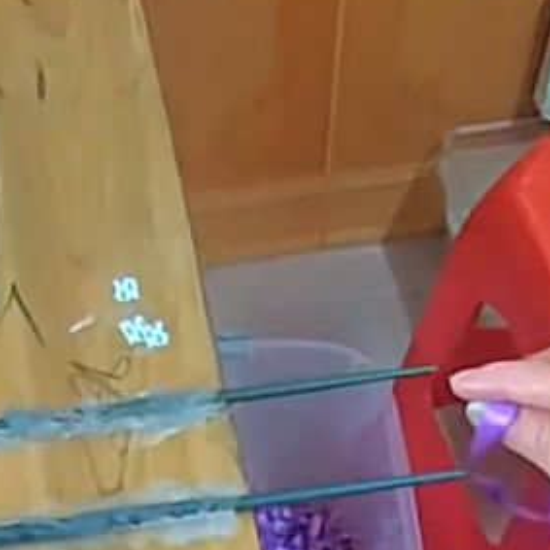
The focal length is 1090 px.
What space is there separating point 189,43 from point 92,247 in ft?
2.26

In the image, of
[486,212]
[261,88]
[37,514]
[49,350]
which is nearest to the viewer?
[37,514]

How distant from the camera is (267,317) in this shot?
1.51m

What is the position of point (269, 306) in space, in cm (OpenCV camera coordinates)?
(-0.9, 4.4, 151.0)

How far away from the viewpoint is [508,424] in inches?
16.53

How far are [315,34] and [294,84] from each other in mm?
59

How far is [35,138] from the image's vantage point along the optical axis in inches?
20.91

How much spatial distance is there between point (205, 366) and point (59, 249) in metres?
0.09

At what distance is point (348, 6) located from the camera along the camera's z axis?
1197 millimetres

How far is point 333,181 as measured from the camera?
4.489 ft

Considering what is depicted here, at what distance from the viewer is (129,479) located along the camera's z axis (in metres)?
0.41

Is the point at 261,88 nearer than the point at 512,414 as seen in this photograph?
No

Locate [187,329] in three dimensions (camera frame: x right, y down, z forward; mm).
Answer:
(-37, 23, 460)

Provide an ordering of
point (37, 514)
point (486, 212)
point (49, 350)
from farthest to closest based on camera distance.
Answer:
point (486, 212), point (49, 350), point (37, 514)

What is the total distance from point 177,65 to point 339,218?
14.26 inches

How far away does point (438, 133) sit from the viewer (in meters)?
1.36

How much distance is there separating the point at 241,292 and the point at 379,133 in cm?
28.5

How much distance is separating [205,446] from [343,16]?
855mm

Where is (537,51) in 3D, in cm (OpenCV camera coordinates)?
(28.6, -24.2, 128.7)

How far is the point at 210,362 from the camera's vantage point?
0.45 m

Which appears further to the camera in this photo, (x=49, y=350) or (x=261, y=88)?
(x=261, y=88)

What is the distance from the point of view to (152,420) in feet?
1.39
